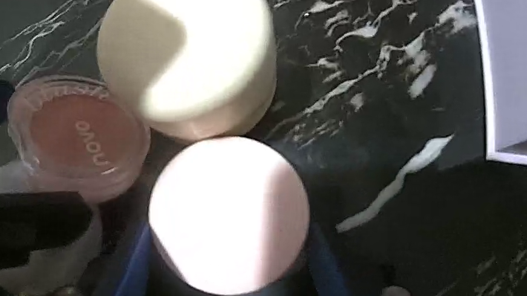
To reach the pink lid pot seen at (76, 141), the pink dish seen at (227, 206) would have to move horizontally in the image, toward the left.
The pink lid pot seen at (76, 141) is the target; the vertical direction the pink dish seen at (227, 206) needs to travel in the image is up.
